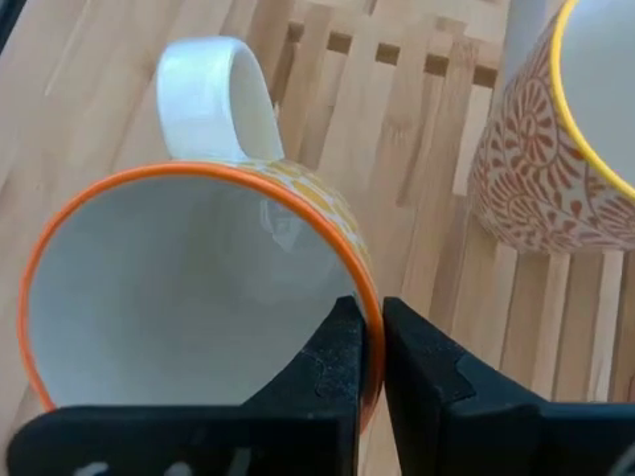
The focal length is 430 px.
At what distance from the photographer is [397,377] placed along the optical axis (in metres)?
0.08

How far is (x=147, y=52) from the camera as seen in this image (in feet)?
1.35

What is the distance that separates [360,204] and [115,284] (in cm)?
12.8

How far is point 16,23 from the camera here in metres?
0.41

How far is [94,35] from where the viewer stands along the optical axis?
0.41 meters

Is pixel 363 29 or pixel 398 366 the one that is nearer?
pixel 398 366

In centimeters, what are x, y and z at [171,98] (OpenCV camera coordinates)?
(-3.7, -3.5, 10.9)

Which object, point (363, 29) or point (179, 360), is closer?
point (179, 360)

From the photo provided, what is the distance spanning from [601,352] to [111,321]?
21.9 cm

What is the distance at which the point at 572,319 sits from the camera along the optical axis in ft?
0.69

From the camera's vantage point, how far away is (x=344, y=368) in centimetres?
6.9

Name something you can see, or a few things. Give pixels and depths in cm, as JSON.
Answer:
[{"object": "patterned mug", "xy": [634, 126], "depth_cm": 12.3}, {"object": "yellow-dotted mug", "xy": [199, 298], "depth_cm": 14.0}]

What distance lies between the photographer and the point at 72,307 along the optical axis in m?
0.12

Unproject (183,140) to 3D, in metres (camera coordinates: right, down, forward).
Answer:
(-0.034, -0.025, 0.110)

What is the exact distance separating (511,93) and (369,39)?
0.11 metres

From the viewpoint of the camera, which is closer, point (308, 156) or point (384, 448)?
point (384, 448)

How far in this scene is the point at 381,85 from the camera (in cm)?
22.9

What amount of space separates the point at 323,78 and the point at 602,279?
0.18 metres
